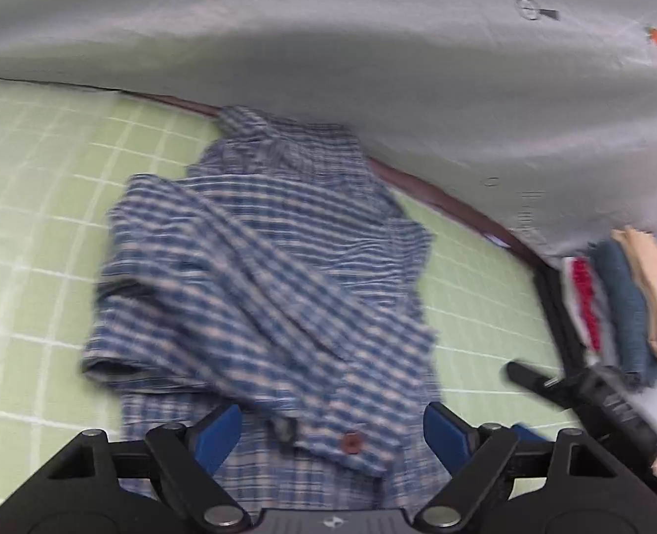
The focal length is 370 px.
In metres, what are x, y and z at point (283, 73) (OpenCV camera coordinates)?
(-0.045, -0.198, 0.336)

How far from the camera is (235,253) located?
0.668 feet

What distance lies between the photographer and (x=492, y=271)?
0.529 m

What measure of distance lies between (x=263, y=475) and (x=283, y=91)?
0.351 meters

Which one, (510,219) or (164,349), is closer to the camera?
(164,349)

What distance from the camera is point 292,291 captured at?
20.9cm

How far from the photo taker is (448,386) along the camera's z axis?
31.4 cm

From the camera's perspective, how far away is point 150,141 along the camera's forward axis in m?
0.283

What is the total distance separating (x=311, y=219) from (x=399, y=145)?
218 mm

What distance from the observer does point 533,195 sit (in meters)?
0.500

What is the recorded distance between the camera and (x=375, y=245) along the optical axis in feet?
1.016

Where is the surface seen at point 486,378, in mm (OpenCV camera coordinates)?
(171, 115, 358)

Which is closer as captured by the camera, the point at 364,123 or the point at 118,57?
the point at 118,57

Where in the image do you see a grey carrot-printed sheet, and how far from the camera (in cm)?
(382,61), 33.0 cm

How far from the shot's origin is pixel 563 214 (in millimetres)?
533

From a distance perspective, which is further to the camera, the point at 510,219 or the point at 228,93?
the point at 510,219

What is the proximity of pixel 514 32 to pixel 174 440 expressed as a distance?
1.401 ft

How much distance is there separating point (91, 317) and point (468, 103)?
1.379ft
